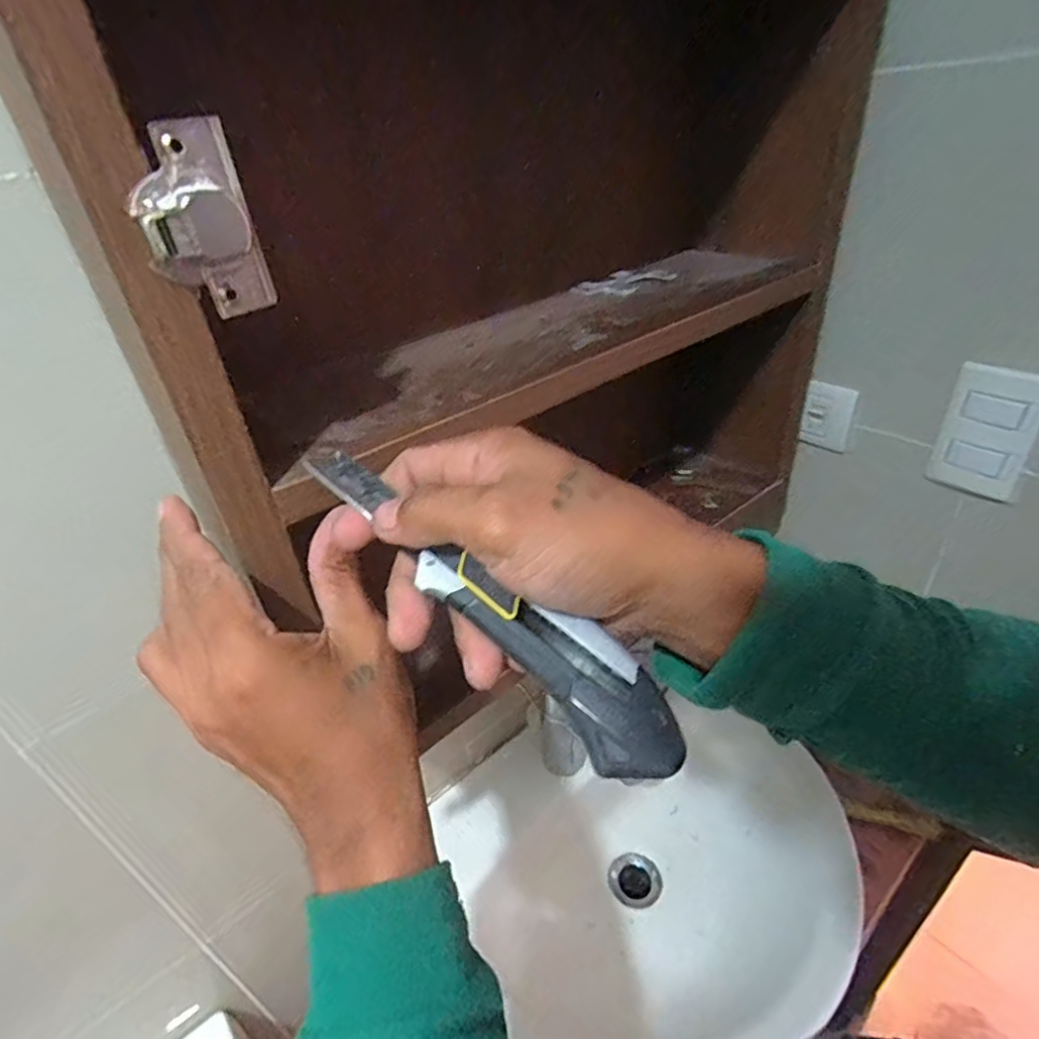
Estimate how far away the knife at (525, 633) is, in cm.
24.4
